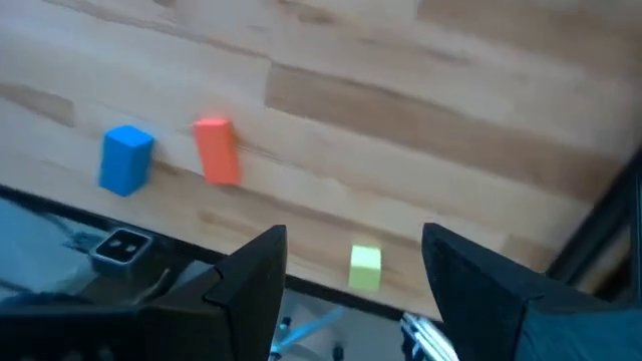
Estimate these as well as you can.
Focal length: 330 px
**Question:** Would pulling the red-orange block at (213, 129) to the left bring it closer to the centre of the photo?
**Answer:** no

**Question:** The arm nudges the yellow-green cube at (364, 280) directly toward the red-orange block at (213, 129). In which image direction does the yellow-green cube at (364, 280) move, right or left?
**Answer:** left

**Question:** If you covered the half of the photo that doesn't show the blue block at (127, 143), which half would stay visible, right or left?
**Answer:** left

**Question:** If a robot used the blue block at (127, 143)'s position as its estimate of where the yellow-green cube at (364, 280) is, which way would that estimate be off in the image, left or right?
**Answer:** left

